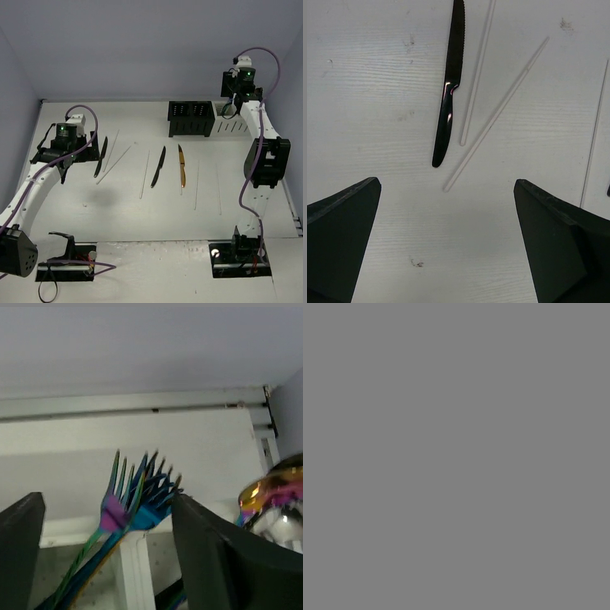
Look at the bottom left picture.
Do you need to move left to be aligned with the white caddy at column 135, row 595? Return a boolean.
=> false
